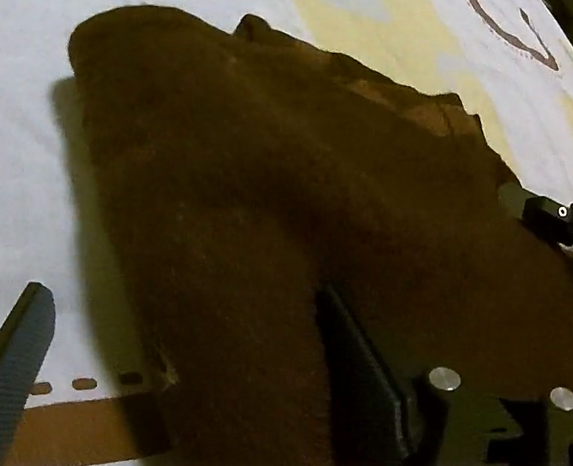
Q: Calculate the distance from the spot at pixel x=72, y=187 to the spot at pixel x=203, y=104. (Unit: centimetres) A rough figure will do. Answer in a sentence.
A: Measured in 3D, the distance from the spot at pixel x=72, y=187 to the spot at pixel x=203, y=104 is 5 cm.
Q: Please report the distance between the lens and the spot at pixel x=43, y=221. (Unit: centimetres) A rough figure will do. Tell me briefly.
A: The depth of the spot at pixel x=43, y=221 is 11 cm.
Q: how far away is the spot at pixel x=165, y=40 from the spot at pixel x=43, y=221
(Unit: centimetres) A rough figure will do. Answer in a sentence.
A: The 3D distance between the spot at pixel x=43, y=221 and the spot at pixel x=165, y=40 comes to 6 cm.
Q: Give me the depth of the spot at pixel x=203, y=104. (Unit: centimetres) A rough figure will do. Answer in a sentence.
A: From where the picture was taken, the spot at pixel x=203, y=104 is about 11 cm away.
Q: What distance is there between the spot at pixel x=262, y=386 and the spot at pixel x=279, y=464 in centimetres? A rough figure will do. Answer in a sentence.
A: The Euclidean distance from the spot at pixel x=262, y=386 to the spot at pixel x=279, y=464 measures 2 cm.
Q: Give me the depth of the spot at pixel x=255, y=396. (Unit: centimetres) A rough figure will do. Answer in a sentence.
A: Along the camera's viewing axis, the spot at pixel x=255, y=396 is 9 cm out.
Q: What's the camera depth reading for the spot at pixel x=165, y=40 in centimetres? A rough figure will do. Answer in a sentence.
A: The camera is separated from the spot at pixel x=165, y=40 by 11 cm.
